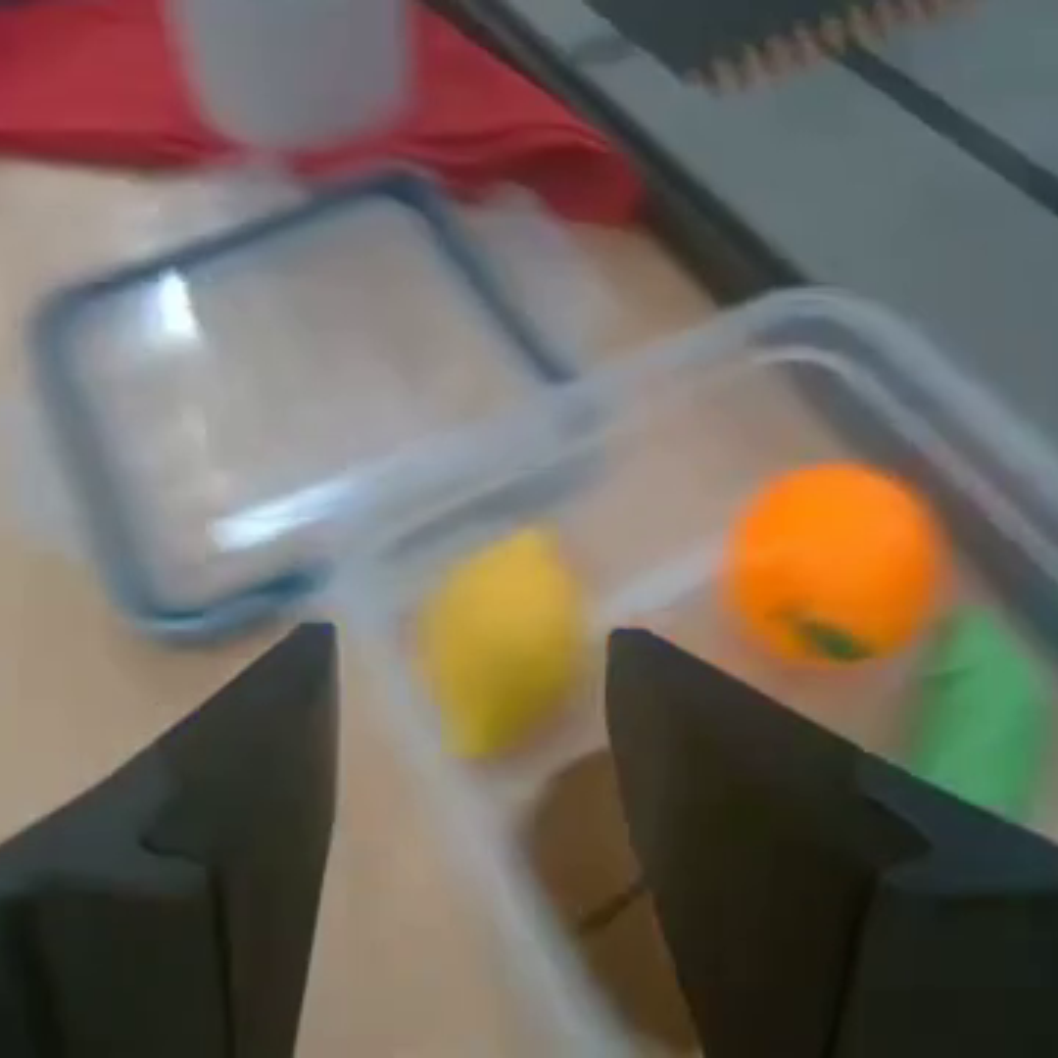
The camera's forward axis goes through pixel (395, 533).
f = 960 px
Relative to the camera, where is the yellow lemon? Axes are x right, y down, z forward; units are inches.
Answer:
(1.1, 1.1, 9.6)
